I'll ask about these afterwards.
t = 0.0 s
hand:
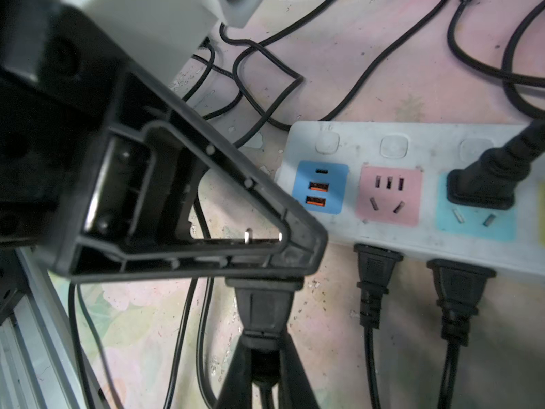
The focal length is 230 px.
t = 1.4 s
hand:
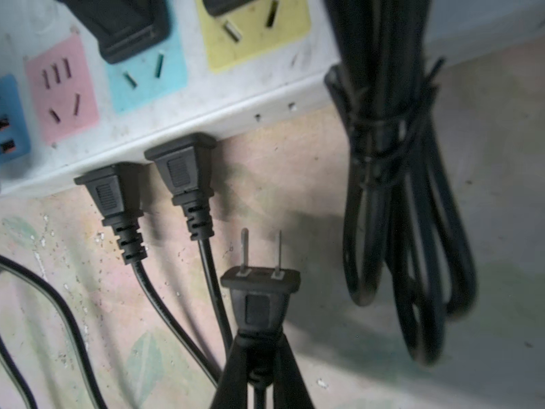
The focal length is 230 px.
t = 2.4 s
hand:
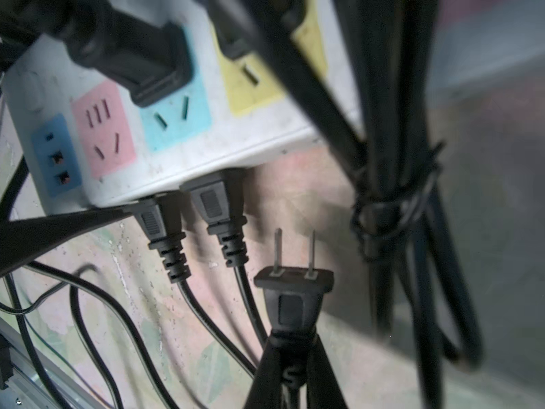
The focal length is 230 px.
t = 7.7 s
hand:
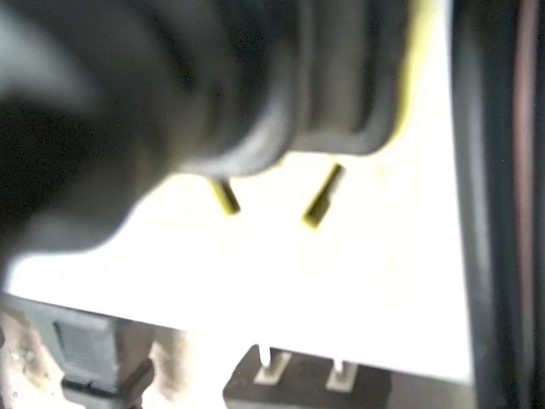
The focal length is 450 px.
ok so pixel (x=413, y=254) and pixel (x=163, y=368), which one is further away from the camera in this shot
pixel (x=163, y=368)

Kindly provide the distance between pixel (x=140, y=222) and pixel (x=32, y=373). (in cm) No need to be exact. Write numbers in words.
eight centimetres

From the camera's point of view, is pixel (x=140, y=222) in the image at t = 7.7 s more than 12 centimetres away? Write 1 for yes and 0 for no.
0

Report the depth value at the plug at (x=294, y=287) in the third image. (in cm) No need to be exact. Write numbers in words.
eight centimetres

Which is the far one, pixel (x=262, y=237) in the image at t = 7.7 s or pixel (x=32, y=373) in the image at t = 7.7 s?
pixel (x=32, y=373) in the image at t = 7.7 s

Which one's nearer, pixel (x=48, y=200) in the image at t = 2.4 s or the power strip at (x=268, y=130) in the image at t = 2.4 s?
the power strip at (x=268, y=130) in the image at t = 2.4 s

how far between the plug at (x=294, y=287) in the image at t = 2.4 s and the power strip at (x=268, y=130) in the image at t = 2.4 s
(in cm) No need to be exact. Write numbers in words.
five centimetres

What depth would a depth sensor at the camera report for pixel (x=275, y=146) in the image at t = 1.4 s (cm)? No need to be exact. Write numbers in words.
ten centimetres

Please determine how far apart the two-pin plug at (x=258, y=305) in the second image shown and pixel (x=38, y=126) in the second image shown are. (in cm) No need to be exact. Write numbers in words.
twelve centimetres

